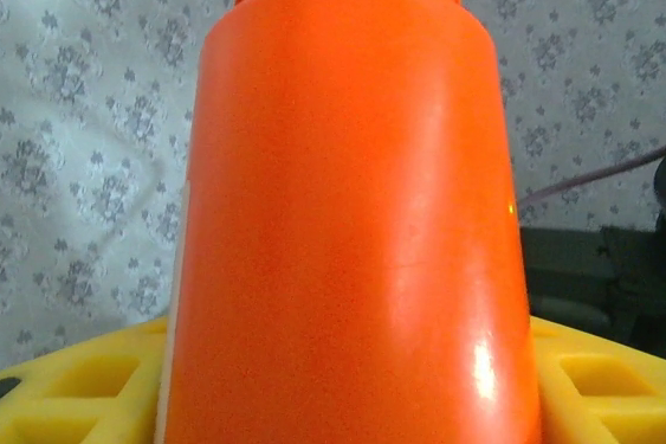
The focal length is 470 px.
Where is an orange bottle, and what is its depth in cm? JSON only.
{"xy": [349, 308], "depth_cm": 5.0}
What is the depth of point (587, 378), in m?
0.068
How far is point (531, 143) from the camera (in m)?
0.670
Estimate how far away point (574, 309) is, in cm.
23.4
